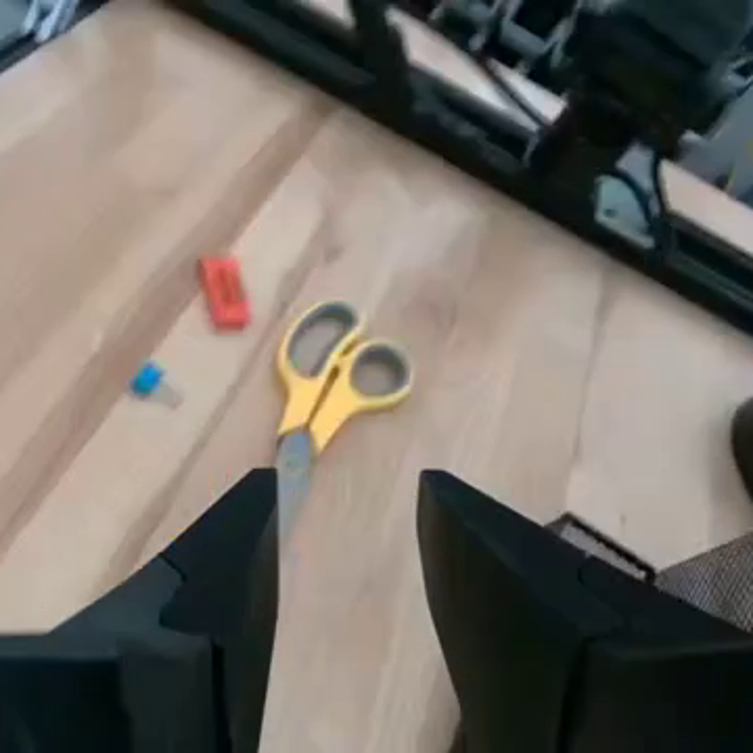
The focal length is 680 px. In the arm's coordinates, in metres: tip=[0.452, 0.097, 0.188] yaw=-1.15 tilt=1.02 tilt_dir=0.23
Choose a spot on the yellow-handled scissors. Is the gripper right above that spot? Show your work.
Yellow-handled scissors: at (327, 388)
Where the gripper would land: (157, 707)
Error right in the picture ≈ 0.072 m
Error up in the picture ≈ 0.157 m
Picture right, in the arm's axes = (cos(yaw), sin(yaw)) = (cos(-1.15), sin(-1.15)) = (0.408, -0.913)
Picture up, in the arm's axes = (-sin(yaw), cos(yaw)) = (0.913, 0.408)
Move = error right × picture right + error up × picture up = 0.072 × (0.408, -0.913) + 0.157 × (0.913, 0.408) = (0.173, -0.002) m
Goal = tip + move = (0.452, 0.097) + (0.173, -0.002) = (0.625, 0.095) m
Distance to move = √(0.173² + (-0.002)²) = 0.173 m
Lined up (within 0.02 m)? 0.173 ≥ 0.02, so no
